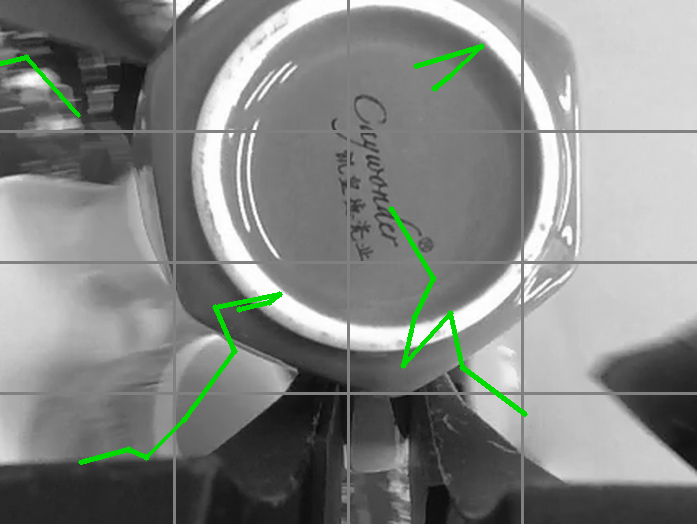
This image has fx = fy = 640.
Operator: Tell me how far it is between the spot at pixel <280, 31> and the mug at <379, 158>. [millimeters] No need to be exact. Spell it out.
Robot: nineteen millimetres
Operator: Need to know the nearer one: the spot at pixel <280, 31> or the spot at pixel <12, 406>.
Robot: the spot at pixel <280, 31>
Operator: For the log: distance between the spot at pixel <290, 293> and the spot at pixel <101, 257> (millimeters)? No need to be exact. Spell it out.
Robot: three hundred twelve millimetres
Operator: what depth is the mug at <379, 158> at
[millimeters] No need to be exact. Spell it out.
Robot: eighty millimetres
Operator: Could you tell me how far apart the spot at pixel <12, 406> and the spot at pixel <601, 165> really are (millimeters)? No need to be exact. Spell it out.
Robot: seven hundred twenty-one millimetres
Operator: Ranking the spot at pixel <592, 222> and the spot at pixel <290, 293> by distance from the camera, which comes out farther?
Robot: the spot at pixel <592, 222>
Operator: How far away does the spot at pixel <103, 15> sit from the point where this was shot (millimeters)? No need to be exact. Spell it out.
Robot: four hundred forty-five millimetres
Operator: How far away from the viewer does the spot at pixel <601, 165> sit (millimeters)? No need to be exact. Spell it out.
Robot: eight hundred nine millimetres
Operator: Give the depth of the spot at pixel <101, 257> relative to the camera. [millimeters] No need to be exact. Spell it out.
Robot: three hundred sixty-four millimetres
